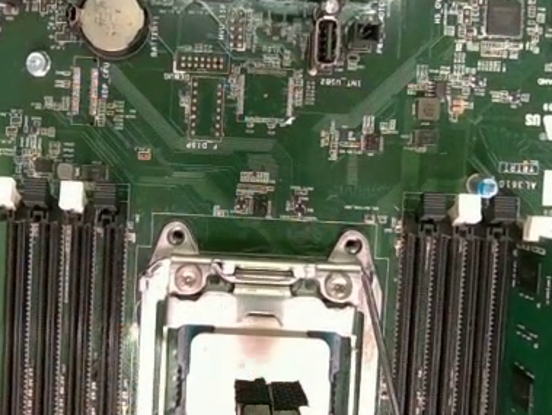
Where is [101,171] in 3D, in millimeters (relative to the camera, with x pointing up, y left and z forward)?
(11, 55, 178)

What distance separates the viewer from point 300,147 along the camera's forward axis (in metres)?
0.18

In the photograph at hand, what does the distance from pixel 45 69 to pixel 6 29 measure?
0.059 ft

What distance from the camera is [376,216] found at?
18.6 cm

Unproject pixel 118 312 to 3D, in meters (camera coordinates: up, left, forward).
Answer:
(-0.033, 0.050, 0.180)

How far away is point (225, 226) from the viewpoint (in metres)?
0.18

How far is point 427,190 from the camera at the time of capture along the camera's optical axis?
0.611ft

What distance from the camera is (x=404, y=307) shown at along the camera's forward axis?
18.6cm

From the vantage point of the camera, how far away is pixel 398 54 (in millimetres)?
183

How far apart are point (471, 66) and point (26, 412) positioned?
17.9 centimetres

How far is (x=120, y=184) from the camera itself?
0.18 metres

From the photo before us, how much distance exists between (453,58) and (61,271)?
140 millimetres

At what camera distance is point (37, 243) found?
17.5cm

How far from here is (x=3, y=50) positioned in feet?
0.57

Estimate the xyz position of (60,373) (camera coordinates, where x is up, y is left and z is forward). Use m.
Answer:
(-0.053, 0.068, 0.180)

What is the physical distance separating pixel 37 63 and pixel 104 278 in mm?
71

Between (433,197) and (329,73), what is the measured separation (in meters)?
0.05

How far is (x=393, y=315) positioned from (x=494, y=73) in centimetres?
8.3
